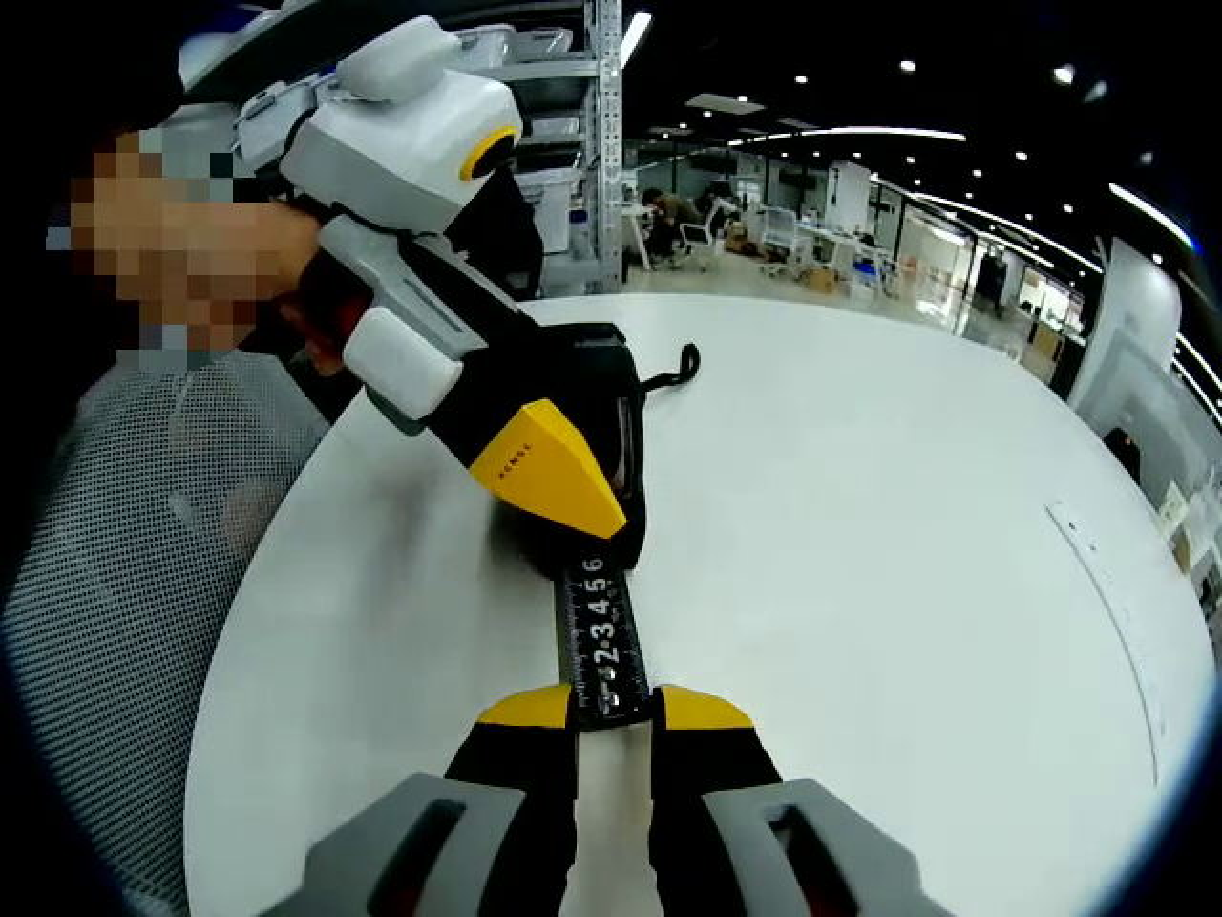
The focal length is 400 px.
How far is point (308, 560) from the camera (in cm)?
17.0
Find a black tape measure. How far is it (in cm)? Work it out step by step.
Position in the image: (596, 629)
Edges: (560, 651), (637, 634)
Size in pixels = √((637 - 560)² + (651 - 634)²) = 79 px
True size ≈ 2.6 cm
Depth = focal length × true size / size in pixels = 400 × 2.6 / 79 = 13.2 cm
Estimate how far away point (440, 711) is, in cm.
12.1
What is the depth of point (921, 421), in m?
0.28
